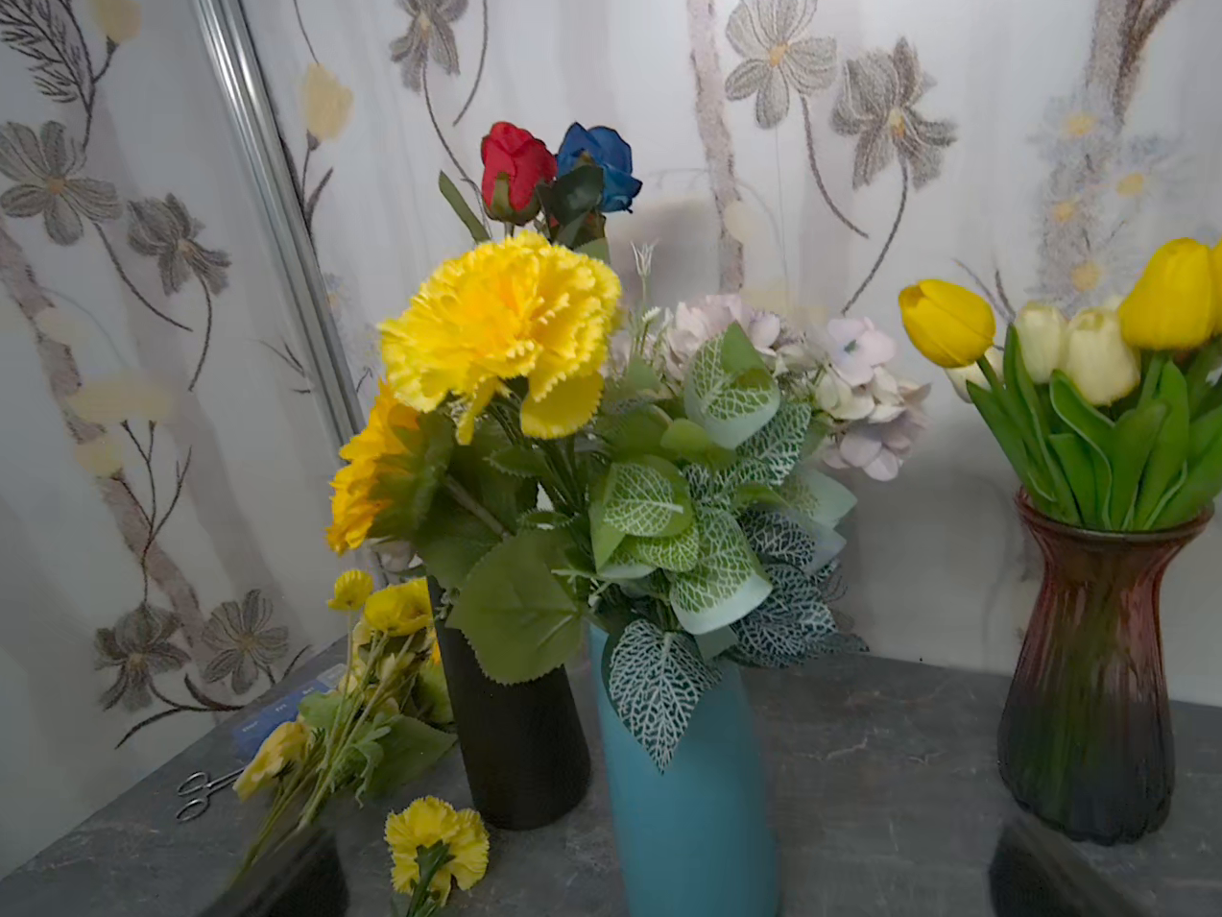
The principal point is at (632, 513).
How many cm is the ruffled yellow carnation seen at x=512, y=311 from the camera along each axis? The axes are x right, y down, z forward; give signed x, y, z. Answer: -4.6, -5.6, 20.8
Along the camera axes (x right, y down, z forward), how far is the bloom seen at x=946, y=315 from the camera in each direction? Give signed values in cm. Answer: 13.5, -7.9, 30.2
